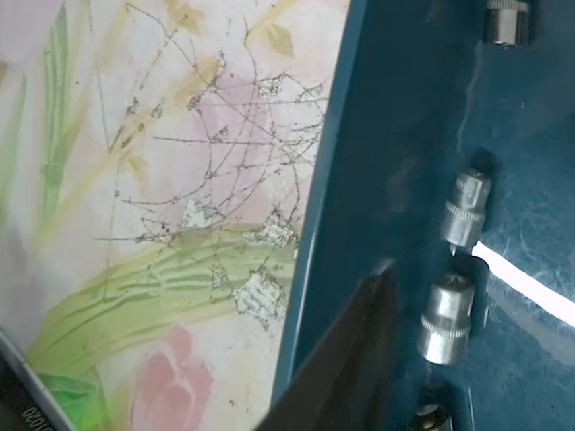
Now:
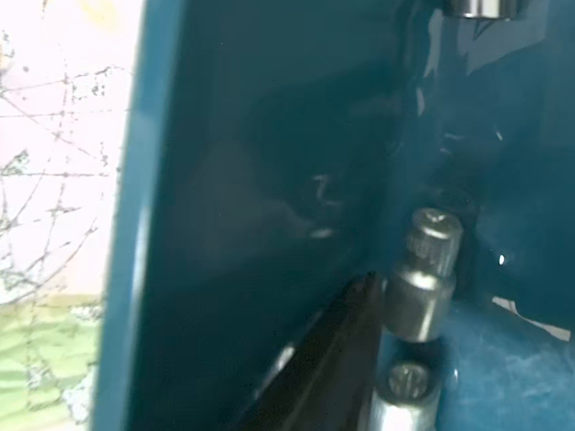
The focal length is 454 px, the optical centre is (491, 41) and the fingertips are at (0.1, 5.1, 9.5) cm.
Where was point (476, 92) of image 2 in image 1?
[502, 90]
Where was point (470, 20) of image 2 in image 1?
[499, 45]
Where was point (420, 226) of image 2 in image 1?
[463, 175]
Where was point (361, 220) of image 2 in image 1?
[427, 170]
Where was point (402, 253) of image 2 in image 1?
[452, 193]
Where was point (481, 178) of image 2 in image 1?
[503, 148]
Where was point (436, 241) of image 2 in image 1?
[472, 184]
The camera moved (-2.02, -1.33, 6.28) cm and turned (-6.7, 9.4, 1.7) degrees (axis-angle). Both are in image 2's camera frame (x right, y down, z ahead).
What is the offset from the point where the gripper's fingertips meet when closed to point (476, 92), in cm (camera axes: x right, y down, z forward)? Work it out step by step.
Match in image 1: (502, 90)
Lens distortion: small
With the camera's turn undone = (502, 90) rotated by (6.7, -9.4, -1.7) degrees = (428, 38)
Disparity in y = 38 - 92 = -54 px
Pixels from centre = 38 - 41 = -3 px
Depth = (focal length · move down - pixels from centre · move ahead) / disparity = (454 · (-1.33) - (-3) · 6.28) / (-54) = (-603.82 - (-18.84)) / (-54) = -584.98 / (-54) = 10.8 cm
Right of the camera = (x - centre x) · depth / focal length = (476 - 491) · 10.8 / 454 = -0.4 cm
Down from the camera = (y - centre y) · depth / focal length = (92 - 41) · 10.8 / 454 = 1.2 cm
From the fingertips = (right, down, depth) - fingertips = (-0.4, 1.2, 10.8) - (0.1, 5.1, 9.5) = (-0.5, -3.9, 1.3) cm
Would closing now pinch that exact spot? no
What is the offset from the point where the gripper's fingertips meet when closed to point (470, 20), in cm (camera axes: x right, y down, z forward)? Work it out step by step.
Match in image 1: (499, 45)
Lens distortion: small
With the camera's turn undone = (499, 45) rotated by (6.7, -9.4, -1.7) degrees = (423, -8)
Disparity in x = 423 - 470 = -47 px
Pixels from centre = 423 - 491 = -68 px
Depth = (focal length · move right - pixels from centre · move ahead) / disparity = (454 · (-2.02) - (-68) · 6.28) / (-47) = (-917.08 - (-427.04)) / (-47) = -490.04 / (-47) = 10.4 cm
Right of the camera = (x - centre x) · depth / focal length = (470 - 491) · 10.4 / 454 = -0.5 cm
Down from the camera = (y - centre y) · depth / focal length = (20 - 41) · 10.4 / 454 = -0.5 cm
From the fingertips = (right, down, depth) - fingertips = (-0.5, -0.5, 10.4) - (0.1, 5.1, 9.5) = (-0.6, -5.6, 0.9) cm
Would closing now pinch that exact spot? no
